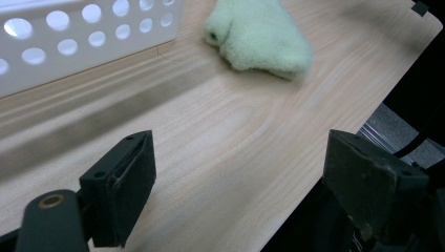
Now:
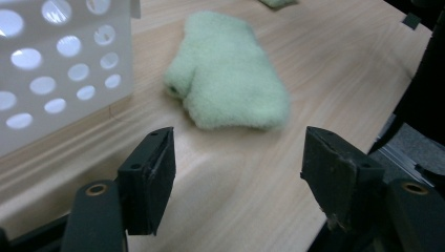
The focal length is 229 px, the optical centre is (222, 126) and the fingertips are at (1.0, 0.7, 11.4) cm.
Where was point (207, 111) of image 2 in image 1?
[244, 52]
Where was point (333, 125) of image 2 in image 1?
[346, 85]
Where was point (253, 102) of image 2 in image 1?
[282, 50]
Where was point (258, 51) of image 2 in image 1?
[285, 13]
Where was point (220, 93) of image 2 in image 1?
[256, 39]
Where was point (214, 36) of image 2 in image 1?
out of view
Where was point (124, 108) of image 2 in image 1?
[169, 50]
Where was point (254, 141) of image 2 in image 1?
[280, 87]
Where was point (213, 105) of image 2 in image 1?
[250, 47]
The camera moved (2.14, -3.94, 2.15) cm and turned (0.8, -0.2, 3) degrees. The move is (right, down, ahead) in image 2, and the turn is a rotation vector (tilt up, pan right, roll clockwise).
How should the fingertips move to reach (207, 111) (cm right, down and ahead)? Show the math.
In image 1: (244, 52)
Lens distortion: small
Without the rotation = (244, 52) rotated by (-0.8, 0.2, -3) degrees = (241, 54)
Disparity in y = 54 - 111 = -57 px
Pixels from centre = 54 - 126 = -72 px
Depth = (focal length * move down - pixels from centre * move ahead) / disparity = (229 * (-3.94) - (-72) * 2.15) / (-57) = (-902.26 - (-154.8)) / (-57) = -747.46 / (-57) = 13.1 cm
Right of the camera = (x - centre x) * depth / focal length = (207 - 222) * 13.1 / 229 = -0.9 cm
Down from the camera = (y - centre y) * depth / focal length = (111 - 126) * 13.1 / 229 = -0.9 cm
From the fingertips = (right, down, depth) - fingertips = (-0.9, -0.9, 13.1) - (1.0, 0.7, 11.4) = (-1.9, -1.6, 1.7) cm
Between the fingers? no
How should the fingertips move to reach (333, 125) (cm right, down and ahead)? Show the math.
In image 1: (346, 85)
Lens distortion: small
Without the rotation = (346, 85) rotated by (-0.8, 0.2, -3) degrees = (344, 82)
Disparity in y = 82 - 125 = -43 px
Pixels from centre = 82 - 126 = -44 px
Depth = (focal length * move down - pixels from centre * move ahead) / disparity = (229 * (-3.94) - (-44) * 2.15) / (-43) = (-902.26 - (-94.6)) / (-43) = -807.66 / (-43) = 18.8 cm
Right of the camera = (x - centre x) * depth / focal length = (333 - 222) * 18.8 / 229 = 9.1 cm
Down from the camera = (y - centre y) * depth / focal length = (125 - 126) * 18.8 / 229 = -0.1 cm
From the fingertips = (right, down, depth) - fingertips = (9.1, -0.1, 18.8) - (1.0, 0.7, 11.4) = (8.1, -0.8, 7.4) cm
Between the fingers? no
